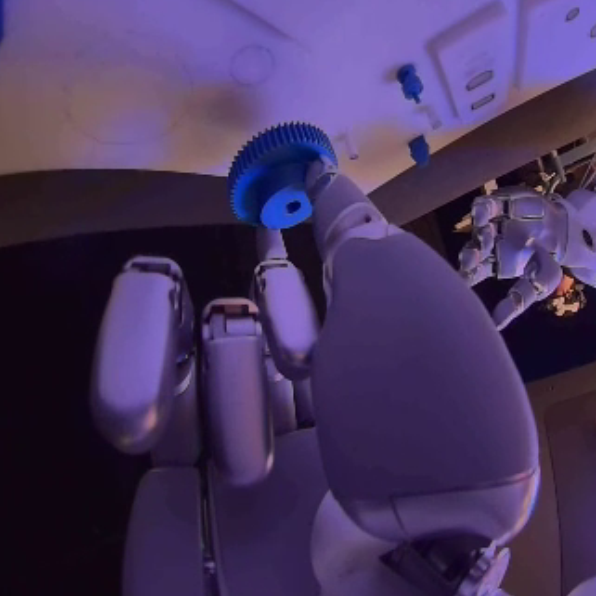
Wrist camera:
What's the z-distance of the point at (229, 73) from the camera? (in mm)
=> approximately 101 mm
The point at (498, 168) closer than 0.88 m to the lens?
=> yes
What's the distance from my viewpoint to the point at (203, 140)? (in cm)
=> approximately 14.1 cm
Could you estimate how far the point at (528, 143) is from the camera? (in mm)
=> approximately 280 mm
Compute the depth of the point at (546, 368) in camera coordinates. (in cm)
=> approximately 196.3 cm
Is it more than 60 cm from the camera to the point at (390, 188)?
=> no
